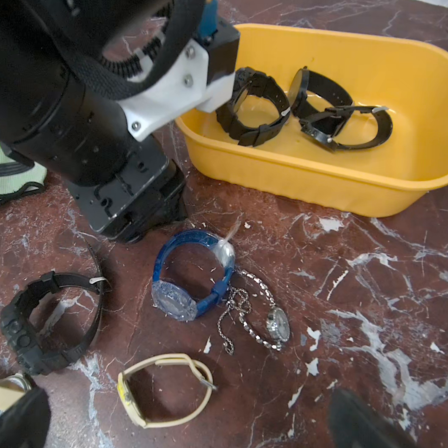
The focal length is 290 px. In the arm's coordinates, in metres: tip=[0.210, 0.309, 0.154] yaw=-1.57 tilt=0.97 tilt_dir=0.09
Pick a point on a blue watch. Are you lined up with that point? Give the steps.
Blue watch: at (172, 299)
Where the gripper would land if lowered vertically: (211, 404)
Error right in the image: about -0.026 m
Error up in the image: about 0.066 m
Image right, in the arm's axes = (cos(yaw), sin(yaw)) = (cos(-1.57), sin(-1.57)) = (0.001, -1.000)
Image up, in the arm's axes = (-sin(yaw), cos(yaw)) = (1.000, 0.001)
Move = error right * image right + error up * image up = -0.026 * (0.001, -1.000) + 0.066 * (1.000, 0.001) = (0.066, 0.026) m
Goal = tip + move = (0.210, 0.309) + (0.066, 0.026) = (0.276, 0.335) m
Length of the move = sqrt(0.066^2 + 0.026^2) = 0.071 m
Lined up (within 0.02 m)? 0.071 >= 0.02, so no
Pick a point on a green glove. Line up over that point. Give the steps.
Green glove: at (0, 190)
Where the gripper would land if lowered vertically: (211, 404)
Error right in the image: about -0.226 m
Error up in the image: about 0.192 m
Image right, in the arm's axes = (cos(yaw), sin(yaw)) = (cos(-1.57), sin(-1.57)) = (0.001, -1.000)
Image up, in the arm's axes = (-sin(yaw), cos(yaw)) = (1.000, 0.001)
Move = error right * image right + error up * image up = -0.226 * (0.001, -1.000) + 0.192 * (1.000, 0.001) = (0.192, 0.226) m
Goal = tip + move = (0.210, 0.309) + (0.192, 0.226) = (0.402, 0.535) m
Length of the move = sqrt(0.192^2 + 0.226^2) = 0.297 m
Lined up before moving (within 0.02 m)? 0.297 >= 0.02, so no
